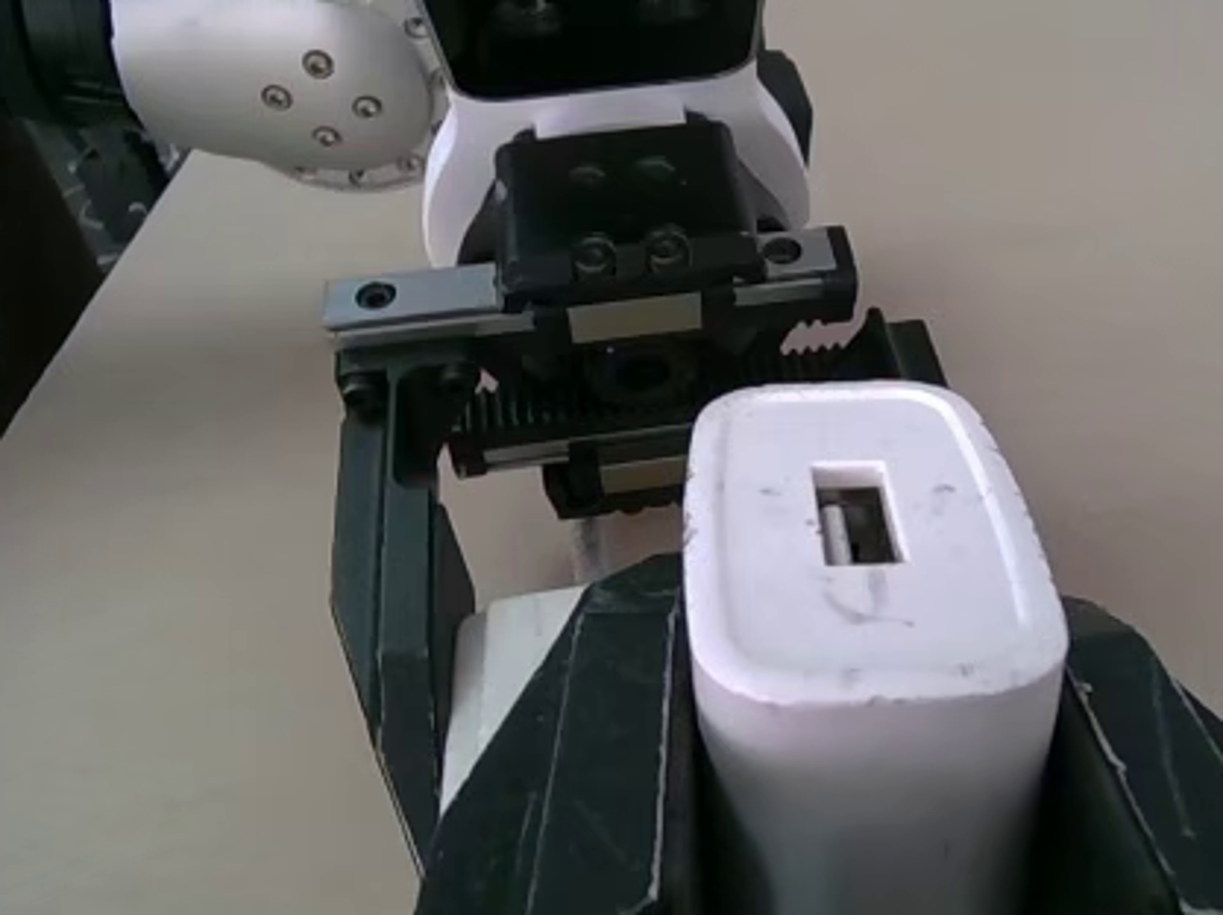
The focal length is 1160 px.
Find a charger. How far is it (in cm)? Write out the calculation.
Position in the image: (860, 643)
Edges: (711, 771), (1042, 771)
Size in pixels = 1042 − 711 = 331 px
Physical size ≈ 2.0 cm
Distance from the camera = focal length × physical size / size in pixels = 1160 × 2.0 / 331 = 7.0 cm
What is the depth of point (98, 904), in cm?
18.0
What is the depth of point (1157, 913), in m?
0.060
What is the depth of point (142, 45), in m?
0.225
